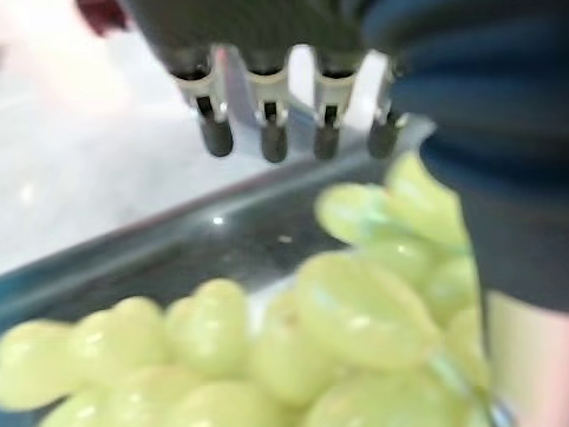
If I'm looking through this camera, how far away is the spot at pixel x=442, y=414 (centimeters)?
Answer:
8.3 centimeters
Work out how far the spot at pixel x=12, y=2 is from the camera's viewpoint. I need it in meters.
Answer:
0.340 meters
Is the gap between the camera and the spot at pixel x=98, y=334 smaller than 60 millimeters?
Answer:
No
